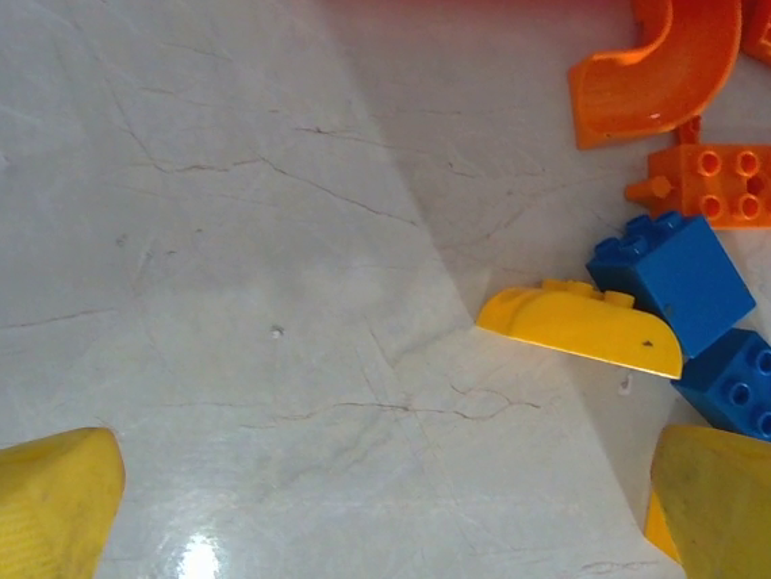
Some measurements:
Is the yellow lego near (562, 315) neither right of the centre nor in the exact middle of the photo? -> No
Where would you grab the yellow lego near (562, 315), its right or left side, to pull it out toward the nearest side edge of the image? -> Right
